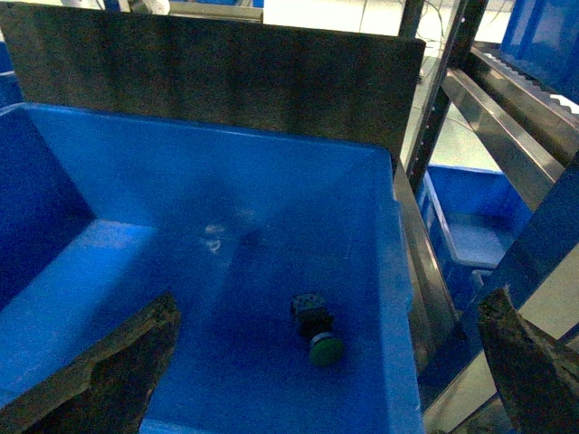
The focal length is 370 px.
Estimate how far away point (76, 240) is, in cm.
49.7
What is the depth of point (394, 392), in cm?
17.9
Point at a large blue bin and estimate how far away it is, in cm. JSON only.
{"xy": [125, 210], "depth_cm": 51.3}
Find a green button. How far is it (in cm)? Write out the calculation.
Location: (327, 352)
Edges: (310, 352), (343, 352)
Apparent size = 343 − 310 = 33 px
Physical size ≈ 3.3 cm
Distance from the camera = focal length × physical size / apparent size = 370 × 3.3 / 33 = 37.0 cm
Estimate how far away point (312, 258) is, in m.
0.486
